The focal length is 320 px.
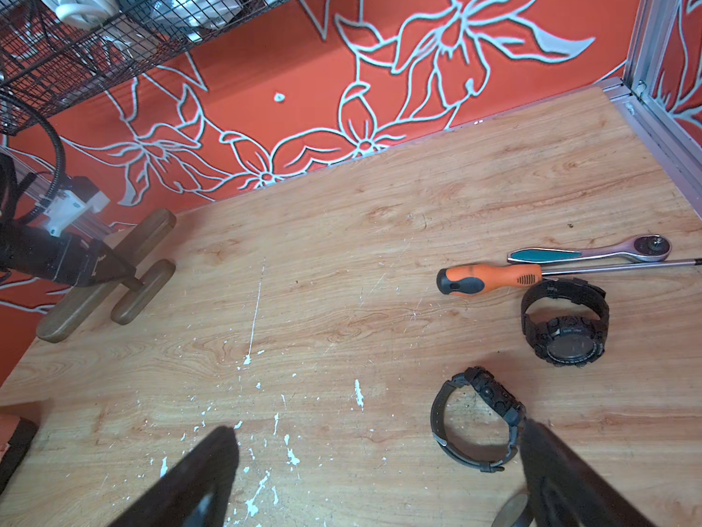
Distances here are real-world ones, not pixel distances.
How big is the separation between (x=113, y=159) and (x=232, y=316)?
1.622 feet

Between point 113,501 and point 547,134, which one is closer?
point 113,501

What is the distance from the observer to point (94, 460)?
45.3cm

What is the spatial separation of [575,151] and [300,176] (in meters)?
0.49

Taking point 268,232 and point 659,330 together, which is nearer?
point 659,330

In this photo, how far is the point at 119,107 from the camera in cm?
64.3

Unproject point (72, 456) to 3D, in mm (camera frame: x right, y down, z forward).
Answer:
(-379, 247, 473)

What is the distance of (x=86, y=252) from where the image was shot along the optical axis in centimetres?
50.5

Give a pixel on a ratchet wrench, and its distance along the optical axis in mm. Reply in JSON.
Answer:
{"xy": [622, 248], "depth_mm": 307}

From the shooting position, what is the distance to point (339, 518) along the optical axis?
29.1 centimetres

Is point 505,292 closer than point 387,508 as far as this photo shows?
No

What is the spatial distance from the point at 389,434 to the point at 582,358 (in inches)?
7.54

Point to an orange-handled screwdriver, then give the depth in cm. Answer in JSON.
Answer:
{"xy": [485, 279], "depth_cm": 33.2}

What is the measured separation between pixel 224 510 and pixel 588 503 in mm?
93

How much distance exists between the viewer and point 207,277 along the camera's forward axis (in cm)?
58.4

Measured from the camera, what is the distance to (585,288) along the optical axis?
0.29 m

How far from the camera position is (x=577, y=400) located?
0.26 m

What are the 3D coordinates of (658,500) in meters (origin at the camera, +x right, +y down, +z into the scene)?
(0.223, 0.160, 0.208)

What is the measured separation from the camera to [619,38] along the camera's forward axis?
1.493ft

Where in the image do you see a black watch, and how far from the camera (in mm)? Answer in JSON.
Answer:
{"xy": [494, 394], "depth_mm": 246}
